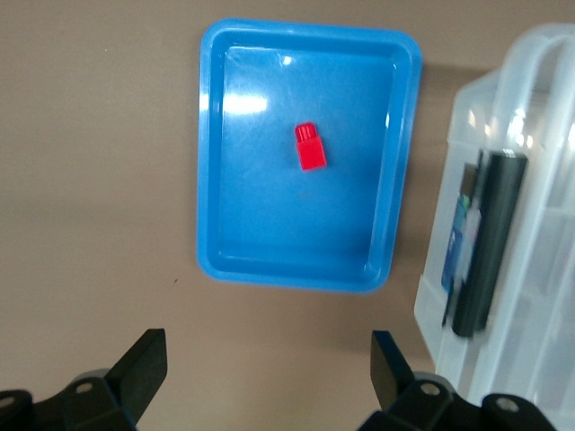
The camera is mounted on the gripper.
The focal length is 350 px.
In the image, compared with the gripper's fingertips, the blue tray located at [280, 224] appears higher.
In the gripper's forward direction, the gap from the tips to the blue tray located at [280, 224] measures 33 centimetres.
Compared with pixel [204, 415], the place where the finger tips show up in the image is higher.
